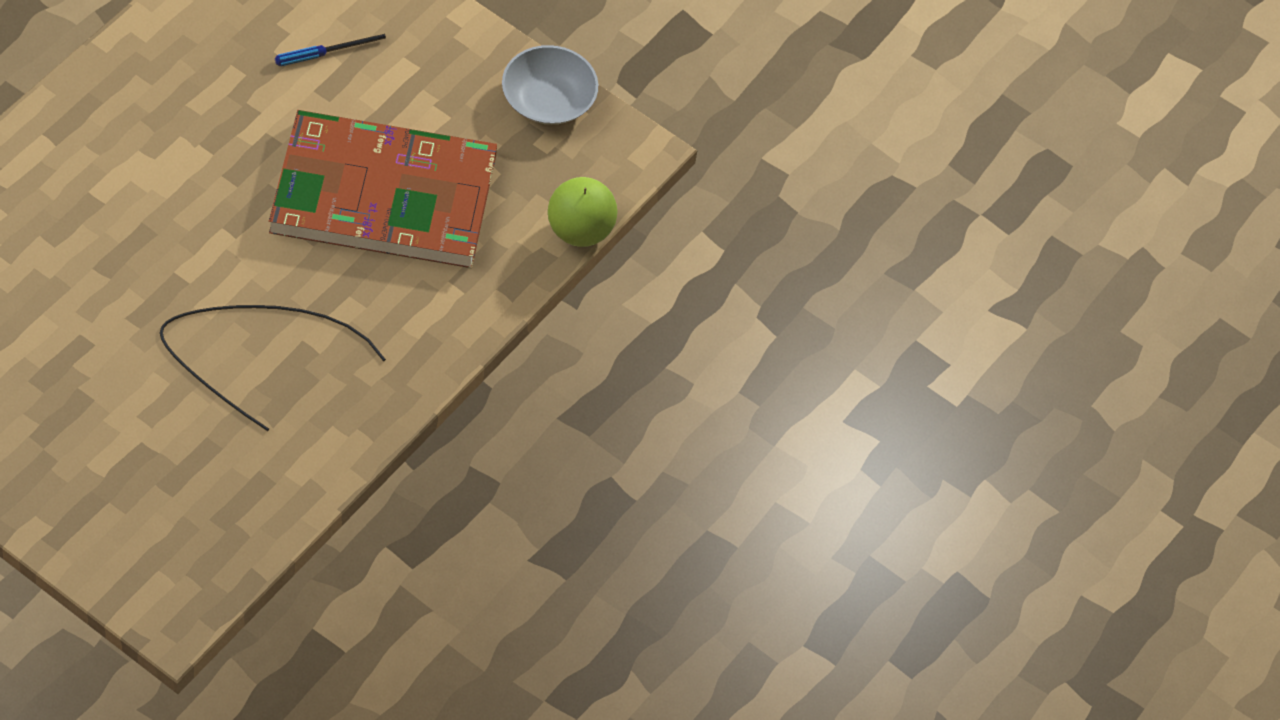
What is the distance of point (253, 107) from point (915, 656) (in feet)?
4.115

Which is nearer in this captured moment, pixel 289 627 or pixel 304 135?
pixel 304 135

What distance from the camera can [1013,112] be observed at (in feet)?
15.908

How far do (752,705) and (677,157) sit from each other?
2.972ft

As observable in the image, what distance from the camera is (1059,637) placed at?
4.376 m

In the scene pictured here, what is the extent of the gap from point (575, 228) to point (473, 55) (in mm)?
307

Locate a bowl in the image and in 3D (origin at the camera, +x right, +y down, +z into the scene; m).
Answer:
(550,84), at (-0.105, -0.324, 3.752)

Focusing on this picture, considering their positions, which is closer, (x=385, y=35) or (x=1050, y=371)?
(x=385, y=35)

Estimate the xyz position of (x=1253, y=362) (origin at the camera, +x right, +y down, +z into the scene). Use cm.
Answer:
(89.4, 0.4, 464.4)

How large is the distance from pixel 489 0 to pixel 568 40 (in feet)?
0.459

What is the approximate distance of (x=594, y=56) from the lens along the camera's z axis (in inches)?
190.44

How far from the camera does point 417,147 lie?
366.3cm

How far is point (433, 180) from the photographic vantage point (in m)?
3.640

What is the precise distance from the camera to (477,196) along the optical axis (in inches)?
143.06

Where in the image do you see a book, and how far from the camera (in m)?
(383, 188), 3.628 m

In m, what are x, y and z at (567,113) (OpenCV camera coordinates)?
(-0.085, -0.288, 3.730)

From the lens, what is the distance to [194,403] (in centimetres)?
348.6

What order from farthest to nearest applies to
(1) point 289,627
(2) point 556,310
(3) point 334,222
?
(2) point 556,310 > (1) point 289,627 > (3) point 334,222

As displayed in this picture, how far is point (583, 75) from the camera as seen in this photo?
3747mm
